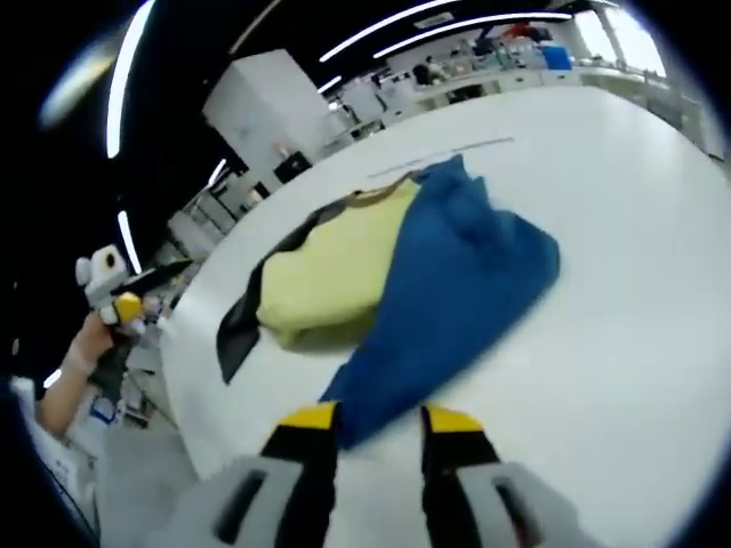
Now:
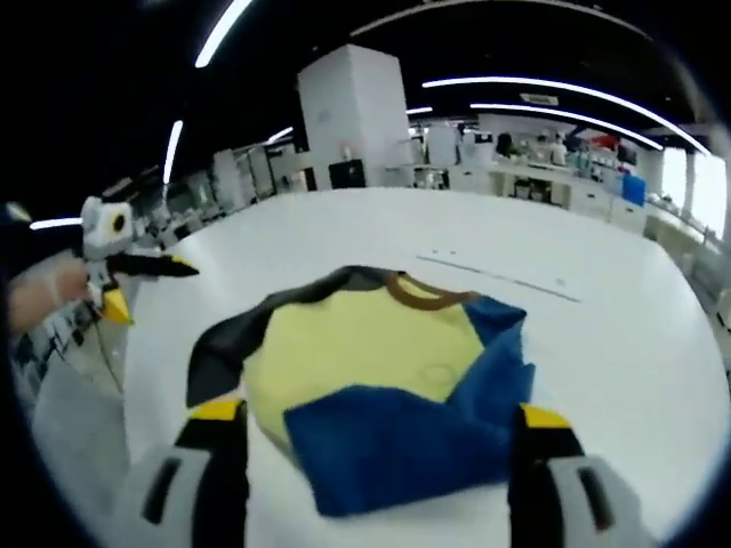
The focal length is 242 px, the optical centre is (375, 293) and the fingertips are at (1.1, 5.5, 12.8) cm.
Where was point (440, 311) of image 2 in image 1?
[393, 193]
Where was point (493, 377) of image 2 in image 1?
[445, 195]
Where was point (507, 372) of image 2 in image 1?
[457, 190]
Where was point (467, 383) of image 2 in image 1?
[425, 210]
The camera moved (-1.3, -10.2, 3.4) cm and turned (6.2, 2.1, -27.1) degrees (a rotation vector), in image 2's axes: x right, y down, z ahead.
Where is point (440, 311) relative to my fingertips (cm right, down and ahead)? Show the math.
In image 1: (393, 193)
Lens distortion: too large to triangulate
Depth by eye ~ 29.0 cm
Right of the camera = (x - centre x) * depth / focal length = (440 - 375) * 29.0 / 242 = 7.8 cm
Down from the camera = (y - centre y) * depth / focal length = (311 - 293) * 29.0 / 242 = 2.2 cm
From the fingertips = (right, down, depth) - fingertips = (7.8, 2.2, 29.0) - (1.1, 5.5, 12.8) = (6.7, -3.3, 16.2) cm
Would the fingertips close on that exact spot? no
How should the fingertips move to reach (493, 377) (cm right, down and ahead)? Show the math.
In image 1: (445, 195)
Lens distortion: too large to triangulate
Depth by eye ~ 17.5 cm
Right of the camera ~ 9.8 cm
Down from the camera ~ 6.9 cm
From the fingertips = (right, down, depth) - fingertips = (9.8, 6.9, 17.5) - (1.1, 5.5, 12.8) = (8.7, 1.4, 4.7) cm
Would the fingertips close on that exact spot? no
